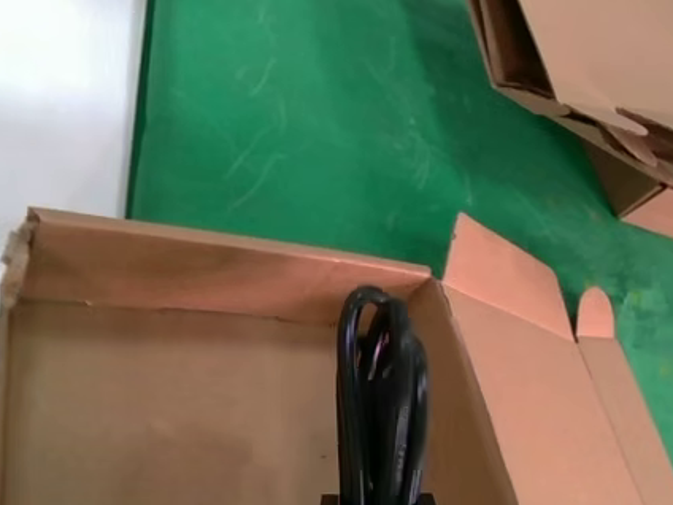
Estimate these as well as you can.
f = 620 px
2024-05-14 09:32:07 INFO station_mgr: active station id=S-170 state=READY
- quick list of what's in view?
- Open cardboard box, black looped object, more cardboard, green surface, pale panel
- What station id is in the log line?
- S-170
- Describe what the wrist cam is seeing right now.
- The camera looks down into an open, empty-looking cardboard box with its flap folded out to the right. A glossy black looped object sticks up at the bottom centre, in front of the box. Behind it is a scuffed green surface, with more cardboard at top right and a pale flat area at top left.
- What distance is the brown box floor at 137,451 from the camera at, in mm? A rough figure will do.
- 231 millimetres
- Does the camera see the spot at 400,88 at a greater distance than the spot at 494,329? Reply YES or NO.
- YES
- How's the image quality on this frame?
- A bit soft, but evenly lit and usable
